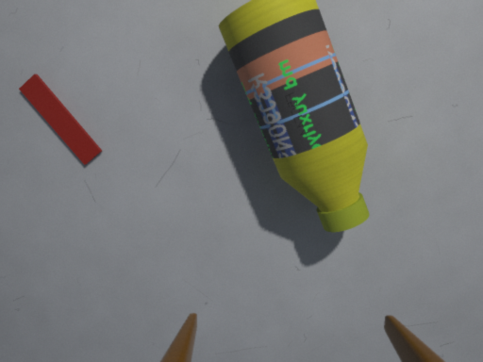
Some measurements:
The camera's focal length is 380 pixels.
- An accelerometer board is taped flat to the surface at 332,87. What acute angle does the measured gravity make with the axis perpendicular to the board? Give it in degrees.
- 39 degrees
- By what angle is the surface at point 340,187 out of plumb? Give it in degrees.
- 61 degrees
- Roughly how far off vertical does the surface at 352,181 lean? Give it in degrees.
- 48 degrees
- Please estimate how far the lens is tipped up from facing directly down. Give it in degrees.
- 13 degrees
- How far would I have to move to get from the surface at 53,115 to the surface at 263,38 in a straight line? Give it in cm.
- 16.1 cm
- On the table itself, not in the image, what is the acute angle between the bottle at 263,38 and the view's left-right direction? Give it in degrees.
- 67 degrees
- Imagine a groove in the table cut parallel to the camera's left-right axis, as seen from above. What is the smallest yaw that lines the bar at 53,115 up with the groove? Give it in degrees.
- 52 degrees
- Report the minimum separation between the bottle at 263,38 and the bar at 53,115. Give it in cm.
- 11.3 cm
